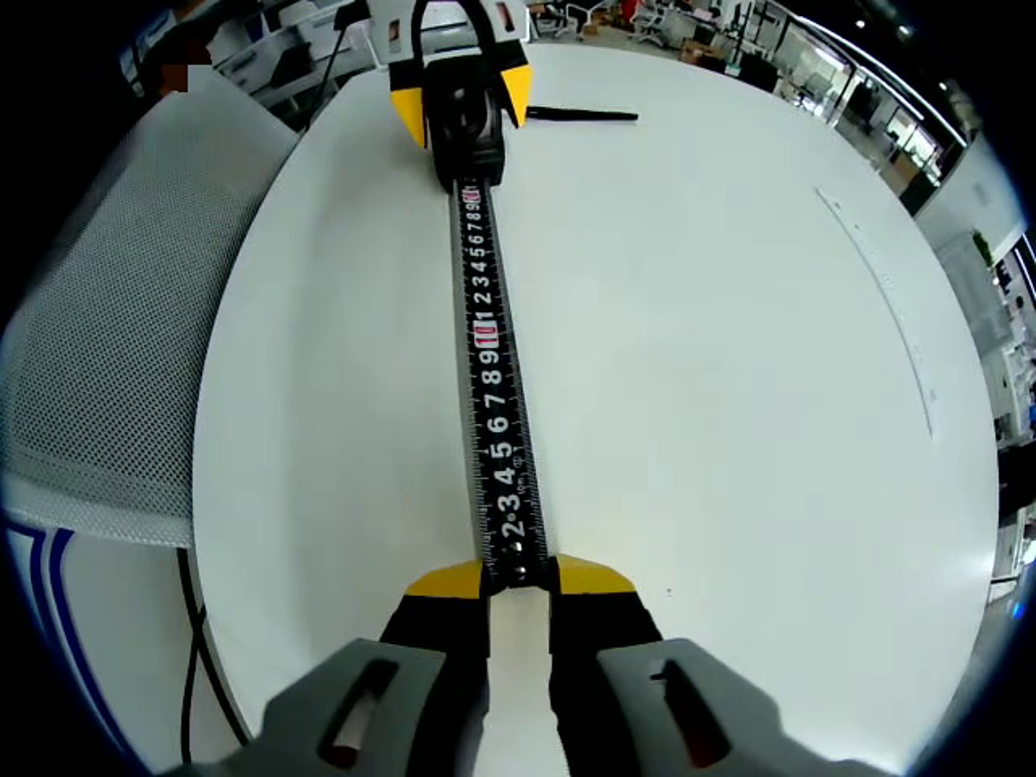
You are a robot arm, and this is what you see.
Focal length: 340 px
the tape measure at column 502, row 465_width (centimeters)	2.2
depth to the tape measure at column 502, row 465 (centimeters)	12.7
